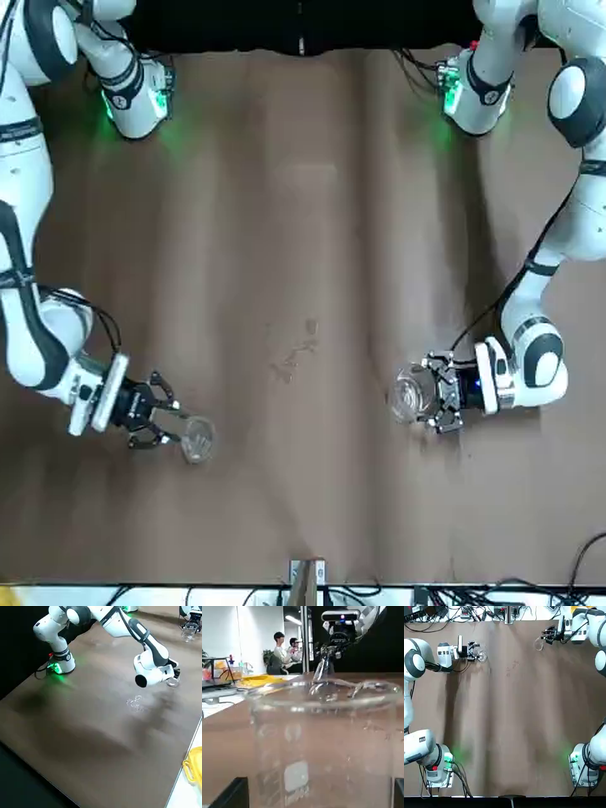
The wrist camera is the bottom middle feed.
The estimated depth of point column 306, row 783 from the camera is 7.3 inches.
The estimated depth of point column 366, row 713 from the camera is 7.9 inches.
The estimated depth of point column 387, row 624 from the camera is 56.4 inches.
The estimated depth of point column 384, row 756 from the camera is 9.9 inches.
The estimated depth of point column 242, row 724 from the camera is 20.3 inches.
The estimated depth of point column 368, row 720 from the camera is 8.2 inches.
